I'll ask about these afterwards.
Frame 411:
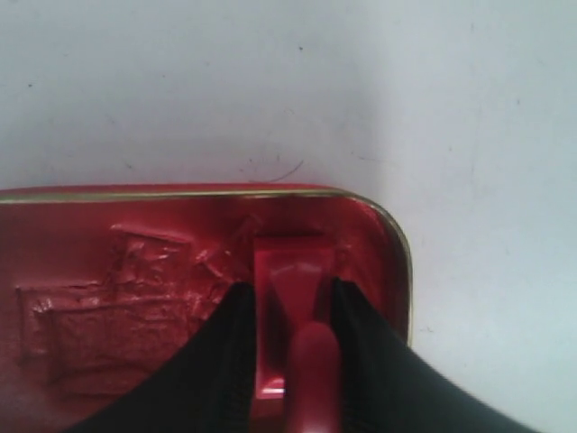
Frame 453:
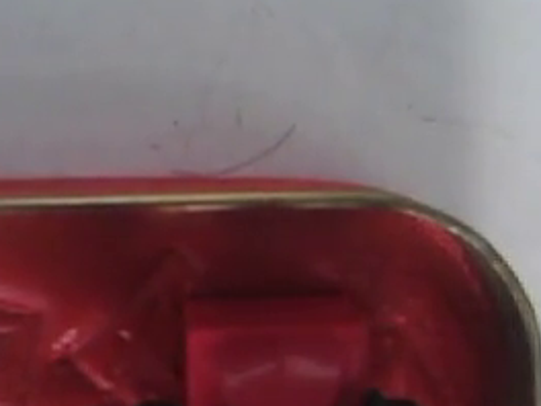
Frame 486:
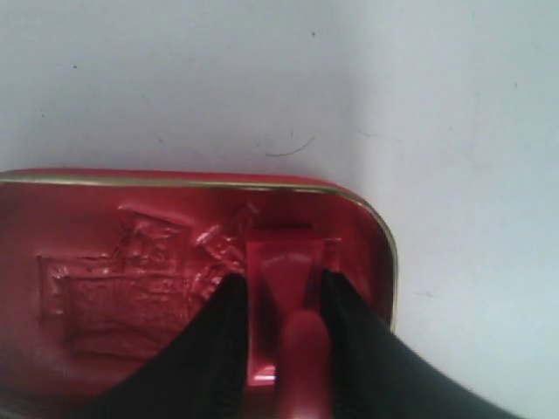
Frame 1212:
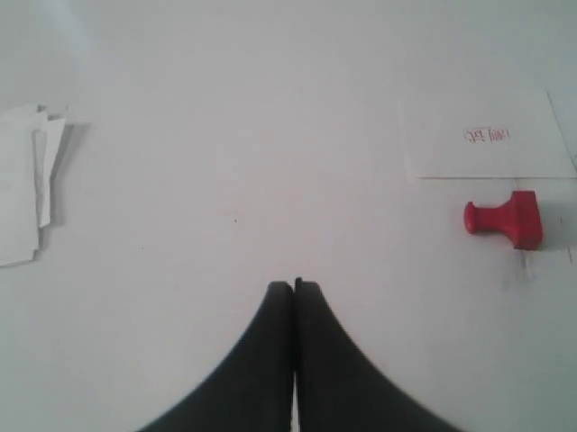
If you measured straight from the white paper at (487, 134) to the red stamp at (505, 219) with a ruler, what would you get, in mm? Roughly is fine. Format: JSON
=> {"result_mm": 103}
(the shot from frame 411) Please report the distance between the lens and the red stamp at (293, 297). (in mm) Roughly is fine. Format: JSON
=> {"result_mm": 111}
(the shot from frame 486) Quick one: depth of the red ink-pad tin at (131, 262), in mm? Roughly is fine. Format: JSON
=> {"result_mm": 142}
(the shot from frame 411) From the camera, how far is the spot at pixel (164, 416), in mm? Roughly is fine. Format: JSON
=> {"result_mm": 61}
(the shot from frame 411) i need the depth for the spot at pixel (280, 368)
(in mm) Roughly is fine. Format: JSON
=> {"result_mm": 111}
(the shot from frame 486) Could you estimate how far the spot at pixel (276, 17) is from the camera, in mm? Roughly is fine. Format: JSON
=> {"result_mm": 143}
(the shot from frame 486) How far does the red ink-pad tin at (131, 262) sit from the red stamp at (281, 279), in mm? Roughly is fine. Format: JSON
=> {"result_mm": 58}
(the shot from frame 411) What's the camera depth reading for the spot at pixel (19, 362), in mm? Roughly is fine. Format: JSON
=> {"result_mm": 127}
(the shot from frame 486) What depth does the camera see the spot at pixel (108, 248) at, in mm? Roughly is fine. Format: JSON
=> {"result_mm": 140}
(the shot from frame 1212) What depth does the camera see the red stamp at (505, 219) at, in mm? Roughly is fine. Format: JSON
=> {"result_mm": 344}
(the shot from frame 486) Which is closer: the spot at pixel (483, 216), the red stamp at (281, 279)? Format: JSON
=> {"result": "red stamp at (281, 279)"}
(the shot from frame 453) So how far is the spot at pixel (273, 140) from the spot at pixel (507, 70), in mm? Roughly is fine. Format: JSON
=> {"result_mm": 34}
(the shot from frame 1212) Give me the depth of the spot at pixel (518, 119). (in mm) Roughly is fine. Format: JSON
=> {"result_mm": 418}
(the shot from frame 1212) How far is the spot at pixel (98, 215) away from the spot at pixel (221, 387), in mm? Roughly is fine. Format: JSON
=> {"result_mm": 363}
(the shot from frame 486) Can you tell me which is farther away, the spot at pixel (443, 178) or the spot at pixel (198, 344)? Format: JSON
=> {"result": "spot at pixel (443, 178)"}
